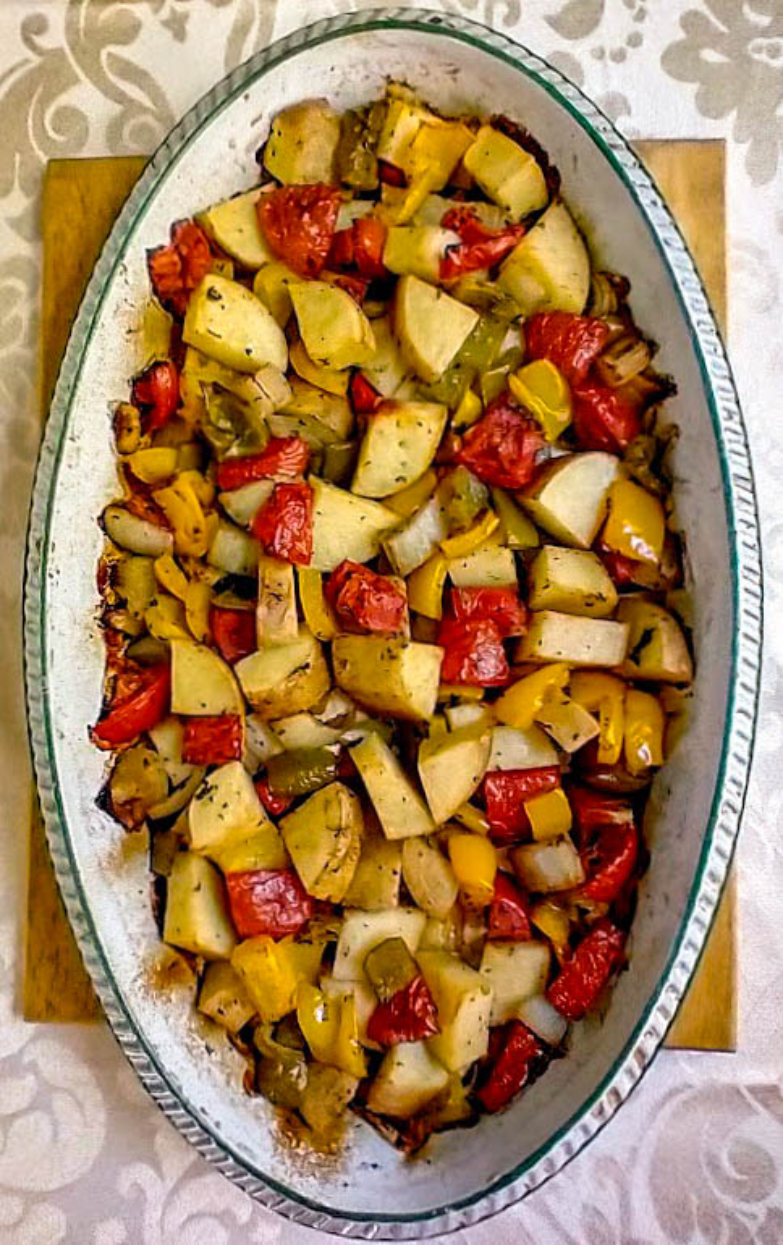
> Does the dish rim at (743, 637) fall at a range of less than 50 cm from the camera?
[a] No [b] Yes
[a] No
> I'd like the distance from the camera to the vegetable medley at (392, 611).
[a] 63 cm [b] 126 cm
[a] 63 cm
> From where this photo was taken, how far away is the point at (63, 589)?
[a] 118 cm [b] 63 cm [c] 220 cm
[b] 63 cm
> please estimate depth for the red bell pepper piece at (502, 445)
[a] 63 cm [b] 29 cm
[a] 63 cm
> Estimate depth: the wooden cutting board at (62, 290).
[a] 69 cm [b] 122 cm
[a] 69 cm
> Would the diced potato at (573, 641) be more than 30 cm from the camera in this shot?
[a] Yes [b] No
[a] Yes
